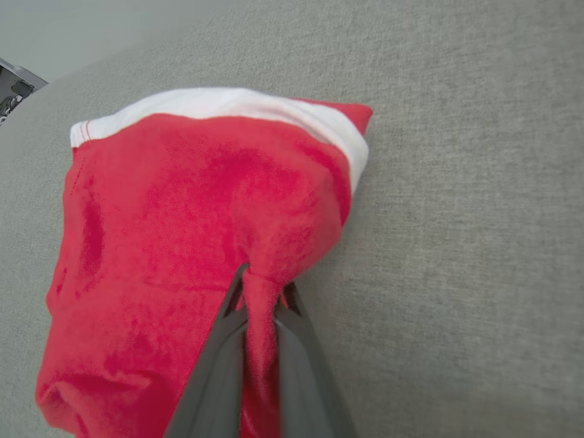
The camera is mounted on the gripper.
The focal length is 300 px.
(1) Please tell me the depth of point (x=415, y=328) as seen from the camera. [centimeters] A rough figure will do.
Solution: 12 centimeters.
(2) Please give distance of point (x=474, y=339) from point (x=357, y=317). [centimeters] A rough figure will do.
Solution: 4 centimeters.
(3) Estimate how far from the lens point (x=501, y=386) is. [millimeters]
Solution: 98 millimeters.
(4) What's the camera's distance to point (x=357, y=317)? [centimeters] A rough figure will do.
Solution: 13 centimeters.
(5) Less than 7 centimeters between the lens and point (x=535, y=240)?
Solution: No.
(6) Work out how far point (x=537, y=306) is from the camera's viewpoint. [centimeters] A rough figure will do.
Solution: 10 centimeters.
